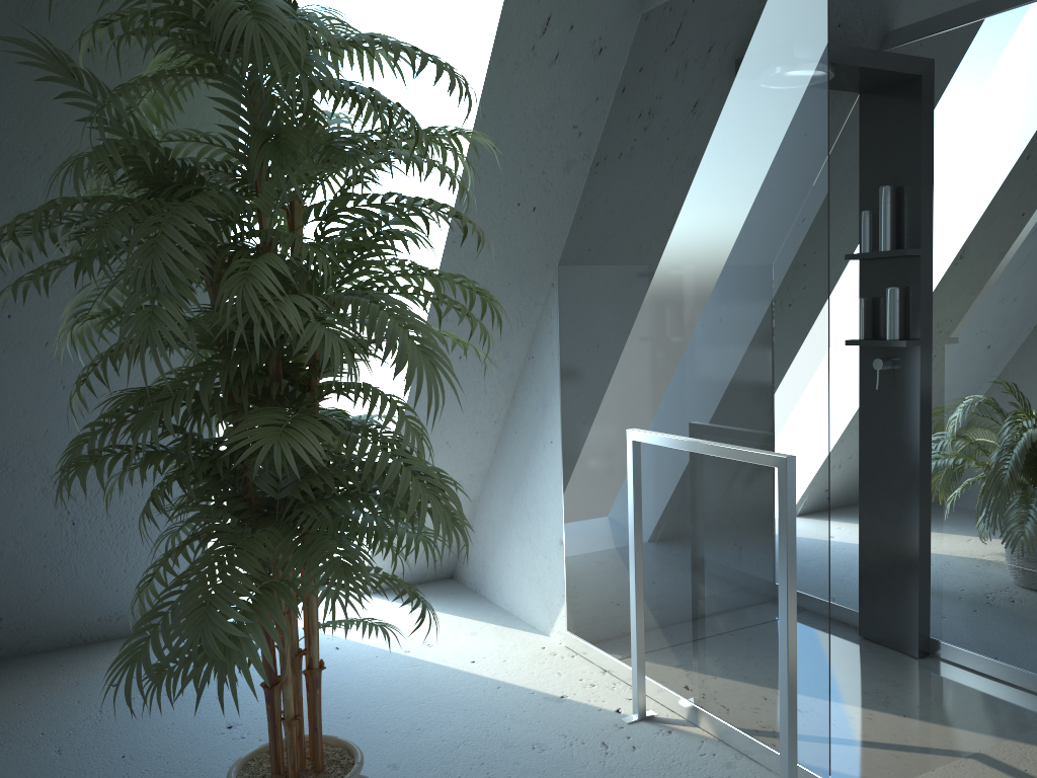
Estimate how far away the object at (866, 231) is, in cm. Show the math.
Edge pixels: (866, 209), (865, 253)
True span: about 14.9 cm
Span in the image = sqrt((866 - 865)^2 + (253 - 209)^2) = 44 px
Focal length: about 900 px
Distance = focal length * true span / span in the image = 900 * 14.9 / 44 = 304.8 cm
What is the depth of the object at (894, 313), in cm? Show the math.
Edge pixels: (893, 286), (893, 340)
True span: about 17.9 cm
Span in the image = 340 - 286 = 54 px
Distance = focal length * true span / span in the image = 900 * 17.9 / 54 = 298.3 cm
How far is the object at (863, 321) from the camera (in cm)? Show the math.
Edge pixels: (863, 297), (863, 339)
True span: about 14.3 cm
Span in the image = 339 - 297 = 42 px
Distance = focal length * true span / span in the image = 900 * 14.3 / 42 = 306.4 cm
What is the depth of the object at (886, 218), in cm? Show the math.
Edge pixels: (886, 185), (886, 251)
True span: about 22.0 cm
Span in the image = 251 - 185 = 66 px
Distance = focal length * true span / span in the image = 900 * 22.0 / 66 = 300.0 cm
